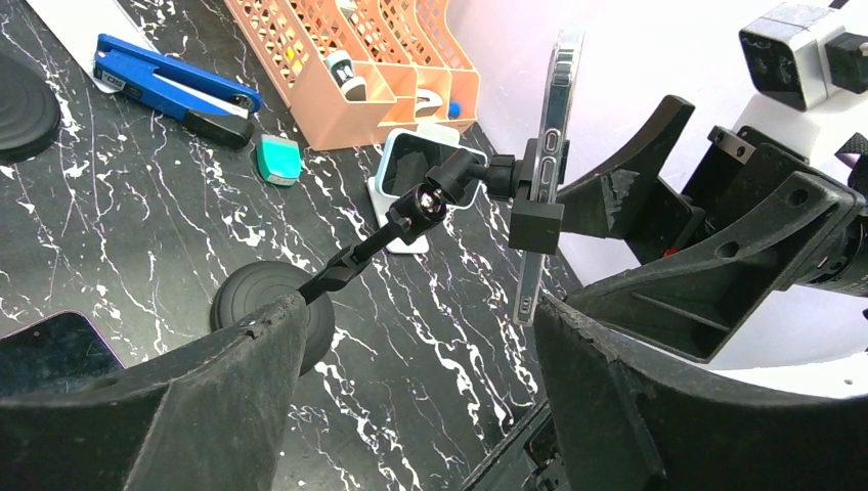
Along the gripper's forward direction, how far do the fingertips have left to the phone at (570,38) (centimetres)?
9.4 cm

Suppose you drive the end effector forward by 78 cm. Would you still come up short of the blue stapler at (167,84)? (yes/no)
no

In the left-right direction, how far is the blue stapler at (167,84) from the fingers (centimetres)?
left by 25.1 cm

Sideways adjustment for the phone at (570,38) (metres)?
right by 0.060 m

